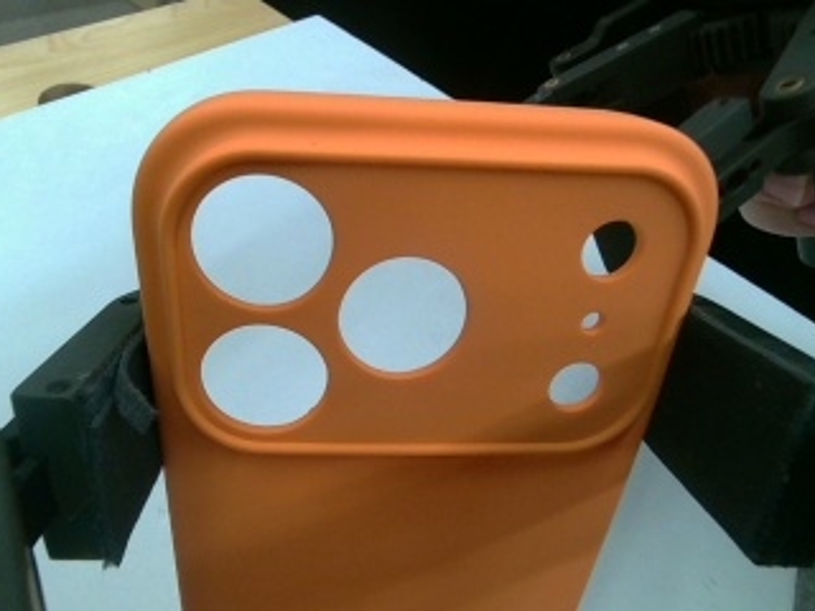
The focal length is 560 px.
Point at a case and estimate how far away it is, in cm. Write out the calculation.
Location: (416, 507)
Edge pixels: (151, 351), (671, 351)
Apparent size = 671 - 151 = 520 px
True size ≈ 6.9 cm
Depth = focal length * true size / apparent size = 560 * 6.9 / 520 = 7.4 cm
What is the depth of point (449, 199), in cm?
6.2
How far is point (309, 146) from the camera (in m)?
0.061
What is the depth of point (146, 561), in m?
0.211
